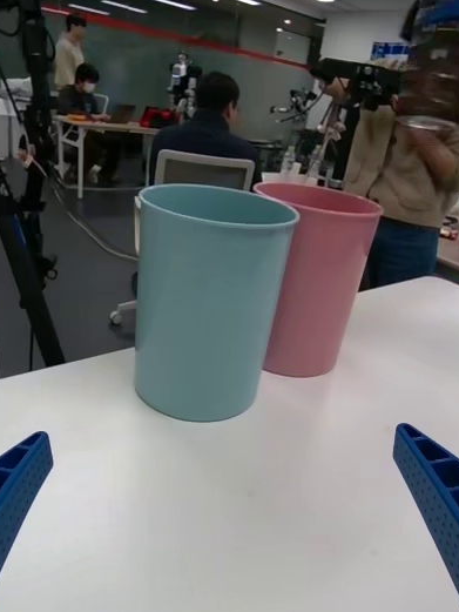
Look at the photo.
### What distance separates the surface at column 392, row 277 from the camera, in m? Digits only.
1.498

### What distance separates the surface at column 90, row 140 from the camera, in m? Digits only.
4.385

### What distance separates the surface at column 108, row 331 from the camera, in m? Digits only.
2.213

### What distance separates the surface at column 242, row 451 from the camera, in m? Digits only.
0.439

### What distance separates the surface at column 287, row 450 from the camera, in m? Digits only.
0.449

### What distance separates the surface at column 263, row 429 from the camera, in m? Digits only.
0.474

